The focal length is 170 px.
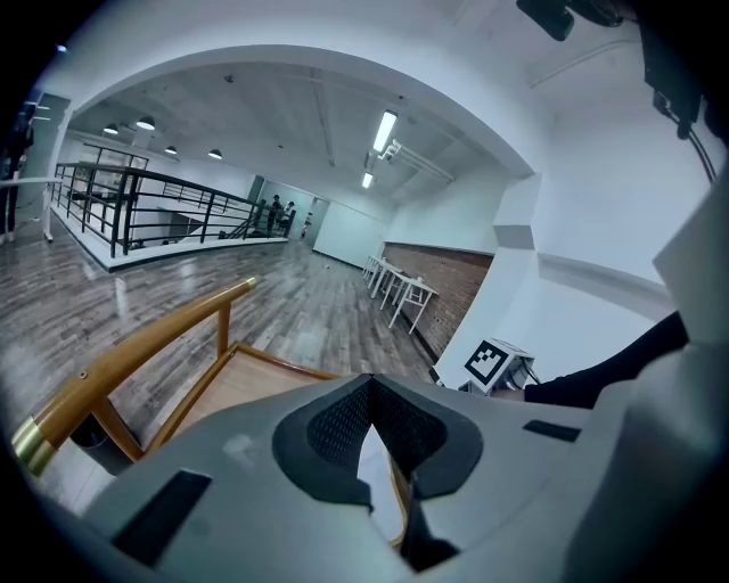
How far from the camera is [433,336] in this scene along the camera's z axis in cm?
218.9

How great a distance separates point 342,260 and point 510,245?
194.61 inches

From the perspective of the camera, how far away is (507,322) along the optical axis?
114.9 cm

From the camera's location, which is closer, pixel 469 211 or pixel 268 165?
pixel 469 211

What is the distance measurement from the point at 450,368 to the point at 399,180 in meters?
4.818

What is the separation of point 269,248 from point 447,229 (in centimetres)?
415.3

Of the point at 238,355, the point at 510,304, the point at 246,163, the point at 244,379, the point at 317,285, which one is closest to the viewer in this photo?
the point at 244,379

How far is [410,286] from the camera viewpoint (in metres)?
2.371

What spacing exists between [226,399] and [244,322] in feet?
4.605

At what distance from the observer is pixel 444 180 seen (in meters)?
2.809

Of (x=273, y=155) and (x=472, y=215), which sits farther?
(x=273, y=155)

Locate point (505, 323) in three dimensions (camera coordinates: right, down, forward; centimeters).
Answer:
(108.2, 26.2, 115.0)

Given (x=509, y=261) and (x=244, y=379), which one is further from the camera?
(x=509, y=261)

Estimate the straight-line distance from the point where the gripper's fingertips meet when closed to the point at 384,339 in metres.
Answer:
2.073

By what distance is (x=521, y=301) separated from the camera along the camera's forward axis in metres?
1.110

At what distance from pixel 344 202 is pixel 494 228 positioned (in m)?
4.781

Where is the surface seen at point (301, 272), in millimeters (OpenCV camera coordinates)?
(-1339, -366, 3318)

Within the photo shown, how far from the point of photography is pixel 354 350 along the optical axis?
165.4cm

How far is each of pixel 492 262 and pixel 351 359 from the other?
1599 mm

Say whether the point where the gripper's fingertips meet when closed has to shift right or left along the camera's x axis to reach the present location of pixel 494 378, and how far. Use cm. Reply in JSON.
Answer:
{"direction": "right", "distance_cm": 15.6}

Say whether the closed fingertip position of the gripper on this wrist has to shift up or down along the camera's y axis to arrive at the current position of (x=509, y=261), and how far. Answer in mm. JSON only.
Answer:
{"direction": "up", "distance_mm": 310}

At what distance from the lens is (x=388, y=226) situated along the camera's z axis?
18.356ft

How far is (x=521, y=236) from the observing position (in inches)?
42.78

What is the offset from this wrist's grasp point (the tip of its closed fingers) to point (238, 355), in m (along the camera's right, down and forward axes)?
(-0.265, 0.076, 0.175)

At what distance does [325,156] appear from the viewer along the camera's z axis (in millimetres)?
4490

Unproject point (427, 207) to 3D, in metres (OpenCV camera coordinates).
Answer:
(1.297, -1.822, 3.463)

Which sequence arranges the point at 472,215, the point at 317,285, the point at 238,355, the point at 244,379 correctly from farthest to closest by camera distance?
the point at 317,285
the point at 472,215
the point at 238,355
the point at 244,379
